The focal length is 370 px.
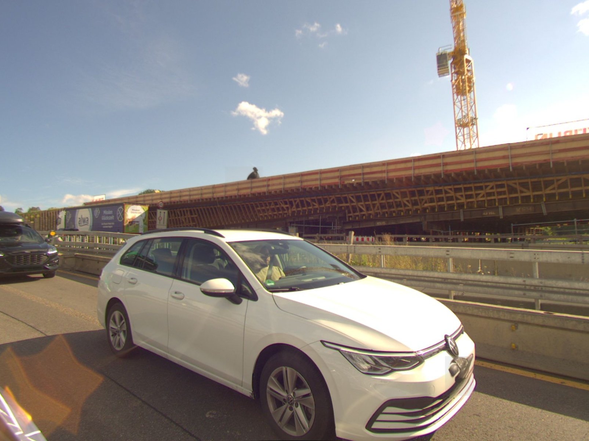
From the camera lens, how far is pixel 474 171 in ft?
69.7

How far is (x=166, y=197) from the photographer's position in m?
40.5

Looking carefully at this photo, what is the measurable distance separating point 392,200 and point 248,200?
13313mm

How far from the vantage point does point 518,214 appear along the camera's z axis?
21.8 metres

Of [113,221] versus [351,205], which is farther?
[113,221]

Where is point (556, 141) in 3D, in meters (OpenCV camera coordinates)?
(13.42, -3.95, 18.78)

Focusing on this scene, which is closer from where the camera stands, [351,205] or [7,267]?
[7,267]

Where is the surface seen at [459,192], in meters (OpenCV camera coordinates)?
(11.73, -1.92, 26.18)

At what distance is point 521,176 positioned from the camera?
73.0 feet

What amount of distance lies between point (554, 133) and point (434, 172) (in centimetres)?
618

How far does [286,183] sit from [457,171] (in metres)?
13.1

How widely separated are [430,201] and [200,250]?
2629cm

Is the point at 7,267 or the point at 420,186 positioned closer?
the point at 7,267

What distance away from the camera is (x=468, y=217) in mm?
23496

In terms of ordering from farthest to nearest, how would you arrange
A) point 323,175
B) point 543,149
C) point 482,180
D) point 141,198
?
point 141,198, point 323,175, point 482,180, point 543,149

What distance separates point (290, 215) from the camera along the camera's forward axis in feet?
106

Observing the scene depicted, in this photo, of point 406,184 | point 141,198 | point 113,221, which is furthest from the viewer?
point 141,198

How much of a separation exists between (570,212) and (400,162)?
421 inches

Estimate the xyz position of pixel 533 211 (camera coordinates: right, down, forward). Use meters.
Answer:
(13.87, -0.51, 21.34)

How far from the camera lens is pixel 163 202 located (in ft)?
134

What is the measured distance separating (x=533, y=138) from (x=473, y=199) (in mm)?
4966

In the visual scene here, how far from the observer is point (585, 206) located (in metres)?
19.9

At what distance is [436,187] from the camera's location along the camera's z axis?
2430 cm
